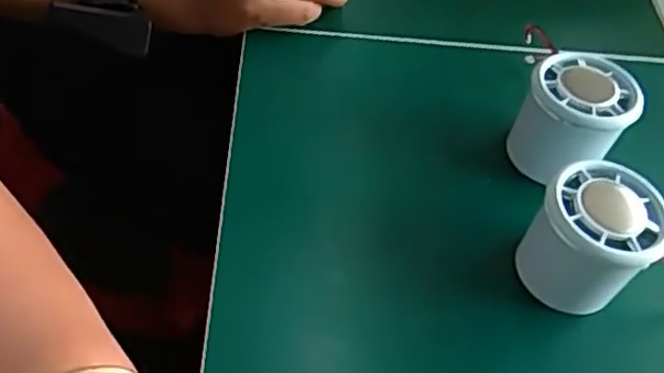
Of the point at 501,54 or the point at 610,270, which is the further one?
the point at 501,54

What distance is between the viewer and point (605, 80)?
39.5 cm

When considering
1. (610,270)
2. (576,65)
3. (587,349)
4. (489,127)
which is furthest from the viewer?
(489,127)

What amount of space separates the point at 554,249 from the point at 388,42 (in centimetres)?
20.3

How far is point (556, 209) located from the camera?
0.336 m

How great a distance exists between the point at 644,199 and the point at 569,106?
62 millimetres

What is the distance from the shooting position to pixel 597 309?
14.27 inches

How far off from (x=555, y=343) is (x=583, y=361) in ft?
0.048

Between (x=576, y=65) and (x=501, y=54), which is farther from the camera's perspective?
(x=501, y=54)

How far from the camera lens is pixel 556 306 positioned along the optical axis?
0.364 m

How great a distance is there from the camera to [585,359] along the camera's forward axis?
359mm

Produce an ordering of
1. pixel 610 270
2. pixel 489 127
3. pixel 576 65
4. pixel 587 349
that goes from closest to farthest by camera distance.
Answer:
1. pixel 610 270
2. pixel 587 349
3. pixel 576 65
4. pixel 489 127

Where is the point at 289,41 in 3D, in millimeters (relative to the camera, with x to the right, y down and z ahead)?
(-30, -101, 481)

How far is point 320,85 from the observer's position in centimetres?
46.8

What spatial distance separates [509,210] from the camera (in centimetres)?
41.0

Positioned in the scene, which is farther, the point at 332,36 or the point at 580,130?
the point at 332,36

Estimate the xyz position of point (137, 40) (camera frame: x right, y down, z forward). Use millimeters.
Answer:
(-130, -98, 454)

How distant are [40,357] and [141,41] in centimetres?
25.1

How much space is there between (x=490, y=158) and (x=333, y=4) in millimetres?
150

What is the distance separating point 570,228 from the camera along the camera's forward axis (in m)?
0.331

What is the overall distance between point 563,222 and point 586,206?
14 mm

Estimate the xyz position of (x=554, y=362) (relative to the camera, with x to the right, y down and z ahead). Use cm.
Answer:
(10.7, 8.5, 35.4)

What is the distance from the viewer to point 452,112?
45.3 cm
